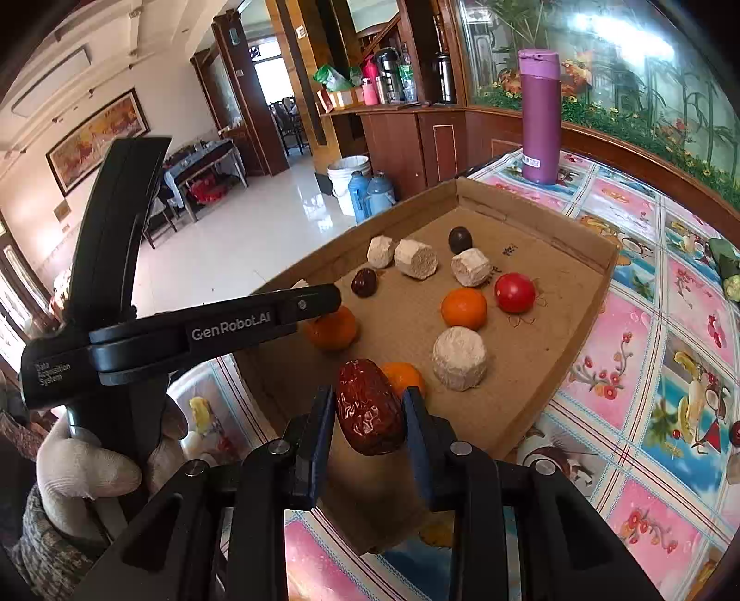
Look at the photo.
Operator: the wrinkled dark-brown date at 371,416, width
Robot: 2.5 cm
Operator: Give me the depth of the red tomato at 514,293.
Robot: 18.2 cm
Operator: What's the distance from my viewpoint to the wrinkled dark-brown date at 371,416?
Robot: 10.1 cm
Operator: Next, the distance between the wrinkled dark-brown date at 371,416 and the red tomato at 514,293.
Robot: 14.2 cm
